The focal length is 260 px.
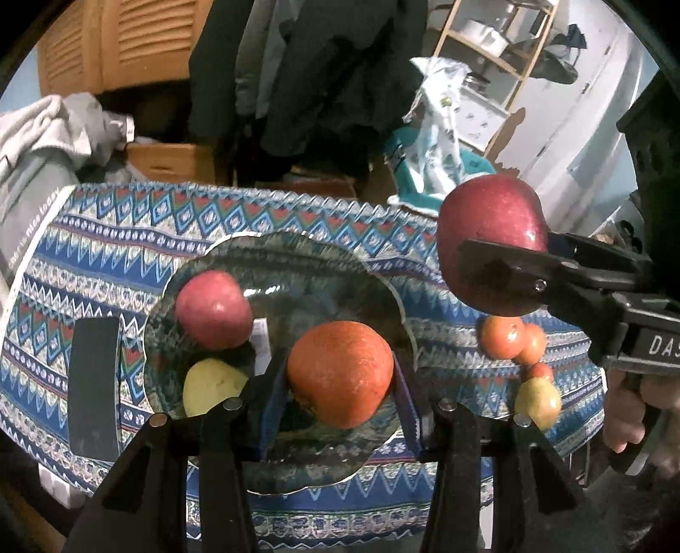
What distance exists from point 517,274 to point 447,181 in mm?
545

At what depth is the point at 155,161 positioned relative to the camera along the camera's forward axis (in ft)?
1.907

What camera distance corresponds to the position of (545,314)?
1.324ft

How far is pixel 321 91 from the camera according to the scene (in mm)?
389

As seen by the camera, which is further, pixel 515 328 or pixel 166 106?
pixel 166 106

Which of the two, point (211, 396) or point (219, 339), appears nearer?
point (211, 396)

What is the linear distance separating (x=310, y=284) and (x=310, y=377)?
0.623 feet

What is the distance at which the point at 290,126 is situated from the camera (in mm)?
420

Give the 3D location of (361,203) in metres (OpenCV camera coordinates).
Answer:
(0.032, -0.118, 0.360)

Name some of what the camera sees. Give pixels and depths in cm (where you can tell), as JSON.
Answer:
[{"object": "dark green glass plate", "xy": [306, 264]}, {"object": "black phone", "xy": [94, 383]}, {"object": "pink-red apple", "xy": [213, 311], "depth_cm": 19.7}, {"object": "yellow fruit", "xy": [211, 389], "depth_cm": 16.9}, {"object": "yellow pear", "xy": [538, 402], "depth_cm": 23.5}, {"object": "patterned tablecloth", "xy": [106, 238]}]

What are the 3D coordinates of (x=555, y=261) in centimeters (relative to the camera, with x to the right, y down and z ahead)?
(7.7, -0.9, 6.9)

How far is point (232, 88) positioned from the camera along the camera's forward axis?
1.227 feet

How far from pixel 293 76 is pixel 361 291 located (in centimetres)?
38.7

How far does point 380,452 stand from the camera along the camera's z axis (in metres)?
0.215

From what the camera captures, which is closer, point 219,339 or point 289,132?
point 219,339

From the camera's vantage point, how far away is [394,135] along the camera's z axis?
535mm

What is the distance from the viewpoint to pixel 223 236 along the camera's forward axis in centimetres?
29.4

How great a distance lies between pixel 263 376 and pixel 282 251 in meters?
0.200
